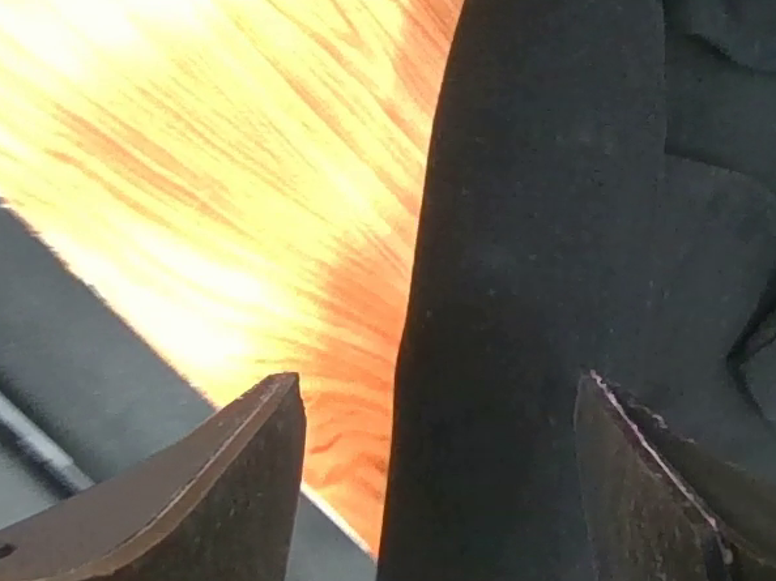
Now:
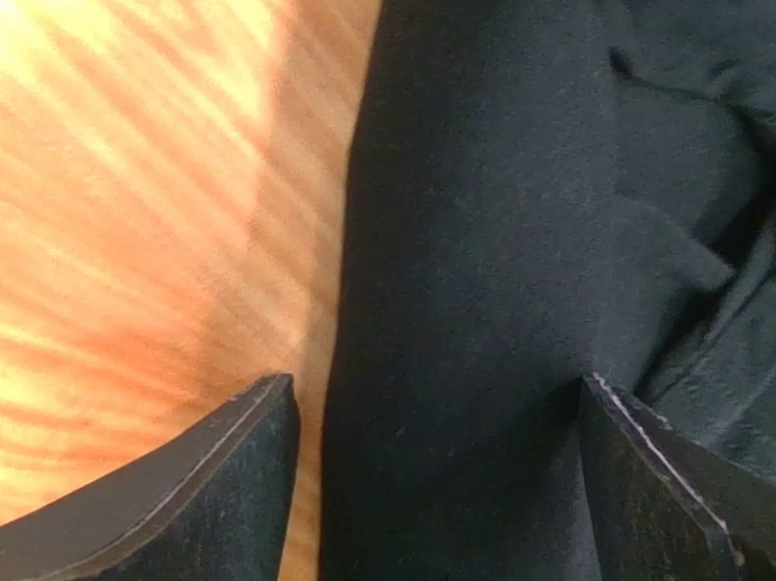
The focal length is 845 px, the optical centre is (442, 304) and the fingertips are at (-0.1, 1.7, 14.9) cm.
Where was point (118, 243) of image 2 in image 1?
[287, 182]
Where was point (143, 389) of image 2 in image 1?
[298, 290]
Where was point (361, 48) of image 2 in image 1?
[448, 44]
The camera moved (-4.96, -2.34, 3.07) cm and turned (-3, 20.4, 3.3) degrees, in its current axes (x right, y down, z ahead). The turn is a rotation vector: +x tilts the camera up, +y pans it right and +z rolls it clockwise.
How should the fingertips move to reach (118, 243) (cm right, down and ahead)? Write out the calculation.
In image 1: (287, 182)
Lens distortion: small
With the camera's turn undone = (287, 182) rotated by (3, -20.4, -3.3) degrees = (-75, 135)
Disparity in x = -75 - 118 = -193 px
Pixels from centre = -75 - 442 = -517 px
Depth = (focal length * move right - pixels from centre * move ahead) / disparity = (845 * (-4.96) - (-517) * 3.07) / (-193) = (-4191.2 - (-1587.19)) / (-193) = -2604.01 / (-193) = 13.5 cm
Right of the camera = (x - centre x) * depth / focal length = (118 - 442) * 13.5 / 845 = -5.2 cm
Down from the camera = (y - centre y) * depth / focal length = (243 - 304) * 13.5 / 845 = -1.0 cm
Offset = (right, down, depth) - fingertips = (-5.2, -1.0, 13.5) - (-0.1, 1.7, 14.9) = (-5.1, -2.7, -1.4) cm
Is that point where the fingertips would close? no
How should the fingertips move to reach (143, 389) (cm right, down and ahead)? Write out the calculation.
In image 1: (298, 290)
Lens distortion: small
With the camera's turn undone = (298, 290) rotated by (3, -20.4, -3.3) degrees = (-50, 259)
Disparity in x = -50 - 143 = -193 px
Pixels from centre = -50 - 442 = -492 px
Depth = (focal length * move right - pixels from centre * move ahead) / disparity = (845 * (-4.96) - (-492) * 3.07) / (-193) = (-4191.2 - (-1510.44)) / (-193) = -2680.76 / (-193) = 13.9 cm
Right of the camera = (x - centre x) * depth / focal length = (143 - 442) * 13.9 / 845 = -4.9 cm
Down from the camera = (y - centre y) * depth / focal length = (389 - 304) * 13.9 / 845 = 1.4 cm
Offset = (right, down, depth) - fingertips = (-4.9, 1.4, 13.9) - (-0.1, 1.7, 14.9) = (-4.8, -0.3, -1.0) cm
Is that point where the fingertips would close? maybe
